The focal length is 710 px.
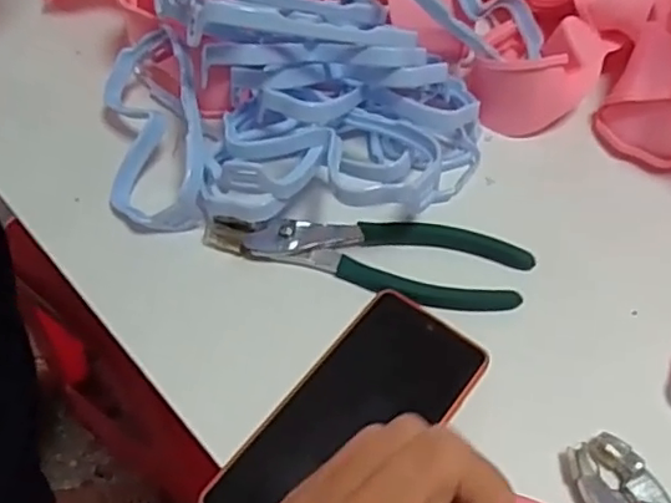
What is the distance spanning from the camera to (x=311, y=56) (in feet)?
1.555

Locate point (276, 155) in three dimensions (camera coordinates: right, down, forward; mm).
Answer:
(-38, -63, 466)

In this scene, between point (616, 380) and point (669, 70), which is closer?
point (669, 70)

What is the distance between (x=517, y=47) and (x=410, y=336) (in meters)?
0.270

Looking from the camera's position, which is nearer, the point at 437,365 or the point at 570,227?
the point at 437,365

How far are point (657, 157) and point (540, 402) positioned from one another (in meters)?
0.193

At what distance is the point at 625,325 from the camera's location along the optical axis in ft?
1.667

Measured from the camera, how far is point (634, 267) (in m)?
0.510

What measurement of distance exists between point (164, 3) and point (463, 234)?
248 mm

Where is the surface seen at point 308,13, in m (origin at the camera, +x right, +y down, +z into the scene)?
(-0.018, -0.157, 0.466)

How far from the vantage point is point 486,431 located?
20.34 inches

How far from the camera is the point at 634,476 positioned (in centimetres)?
36.5

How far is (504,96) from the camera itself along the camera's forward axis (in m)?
0.508

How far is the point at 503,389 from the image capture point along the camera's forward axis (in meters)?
0.524

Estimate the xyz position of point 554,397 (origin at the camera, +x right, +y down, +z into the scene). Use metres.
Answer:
(0.160, 0.107, 0.514)

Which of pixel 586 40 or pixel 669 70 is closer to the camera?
pixel 669 70

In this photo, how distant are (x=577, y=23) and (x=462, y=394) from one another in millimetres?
289

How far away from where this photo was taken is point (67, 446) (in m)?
1.205

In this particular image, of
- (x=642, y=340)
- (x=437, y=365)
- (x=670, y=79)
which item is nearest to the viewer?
(x=437, y=365)

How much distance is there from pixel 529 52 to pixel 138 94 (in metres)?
0.303

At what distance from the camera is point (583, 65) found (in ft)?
1.662

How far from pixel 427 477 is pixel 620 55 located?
1.405ft

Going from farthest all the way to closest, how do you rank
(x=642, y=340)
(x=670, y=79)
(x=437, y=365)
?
1. (x=642, y=340)
2. (x=670, y=79)
3. (x=437, y=365)
